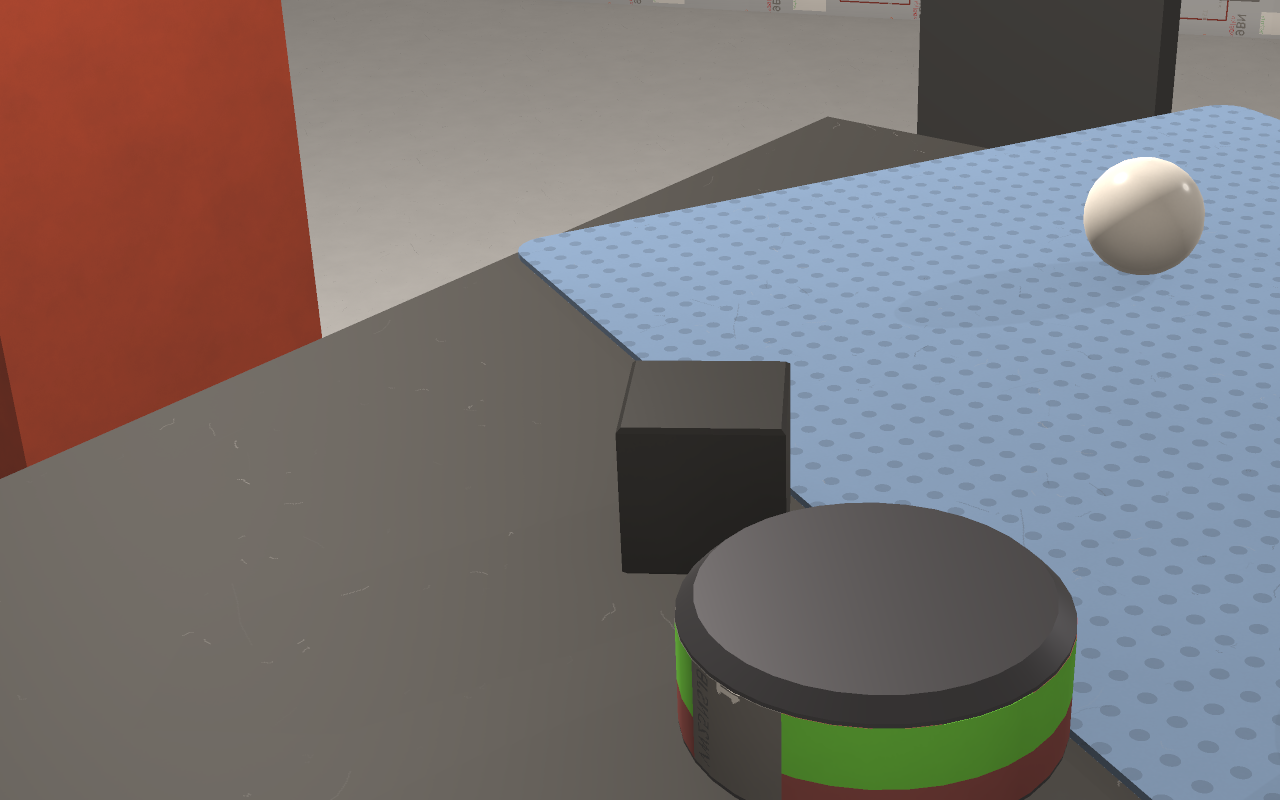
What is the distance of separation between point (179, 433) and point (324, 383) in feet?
0.165

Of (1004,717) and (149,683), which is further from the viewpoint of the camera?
(149,683)

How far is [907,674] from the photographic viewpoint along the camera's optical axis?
36.8 cm

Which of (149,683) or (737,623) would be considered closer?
(737,623)

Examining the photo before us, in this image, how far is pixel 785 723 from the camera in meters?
0.367

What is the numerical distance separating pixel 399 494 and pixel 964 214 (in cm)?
27.5

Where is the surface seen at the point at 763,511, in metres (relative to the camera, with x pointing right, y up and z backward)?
(0.031, -0.028, -0.465)

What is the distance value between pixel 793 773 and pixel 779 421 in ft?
0.369

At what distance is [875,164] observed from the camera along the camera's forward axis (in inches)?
29.93

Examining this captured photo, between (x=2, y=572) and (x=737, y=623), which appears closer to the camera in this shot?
(x=737, y=623)

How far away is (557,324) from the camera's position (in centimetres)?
62.5

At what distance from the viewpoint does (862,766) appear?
0.365m

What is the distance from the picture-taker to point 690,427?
459 mm

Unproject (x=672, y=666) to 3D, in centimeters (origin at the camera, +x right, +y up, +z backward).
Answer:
(0.8, -6.3, -44.0)

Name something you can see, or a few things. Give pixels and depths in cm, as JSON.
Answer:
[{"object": "ball", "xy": [1144, 216], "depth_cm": 61.4}]

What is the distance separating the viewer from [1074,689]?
16.59 inches

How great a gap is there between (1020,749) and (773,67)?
344.3 cm

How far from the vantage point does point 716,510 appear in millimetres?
467
